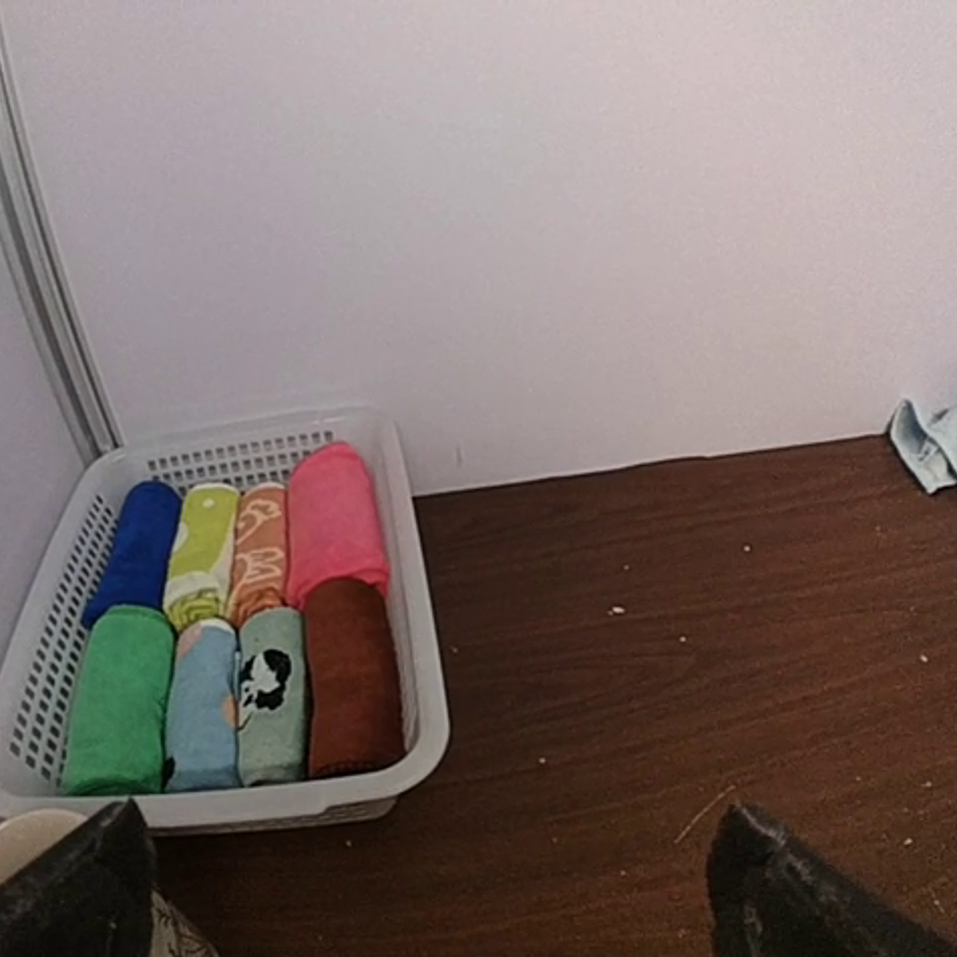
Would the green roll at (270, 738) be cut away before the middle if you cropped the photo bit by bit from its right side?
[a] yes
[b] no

b

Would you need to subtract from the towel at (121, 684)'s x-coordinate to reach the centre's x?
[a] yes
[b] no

b

